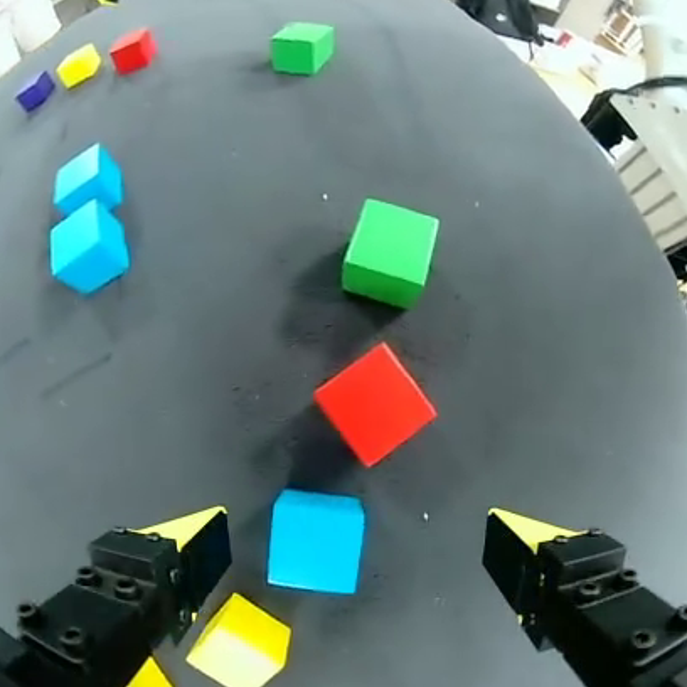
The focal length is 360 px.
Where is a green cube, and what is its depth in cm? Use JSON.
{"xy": [391, 250], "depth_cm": 12.0}
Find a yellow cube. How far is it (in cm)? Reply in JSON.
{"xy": [241, 650], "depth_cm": 10.0}
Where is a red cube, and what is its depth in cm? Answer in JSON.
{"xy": [376, 403], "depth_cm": 11.3}
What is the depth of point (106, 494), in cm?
12.9
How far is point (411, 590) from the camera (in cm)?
13.3
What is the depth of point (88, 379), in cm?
13.4
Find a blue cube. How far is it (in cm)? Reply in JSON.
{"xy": [315, 541], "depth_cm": 10.7}
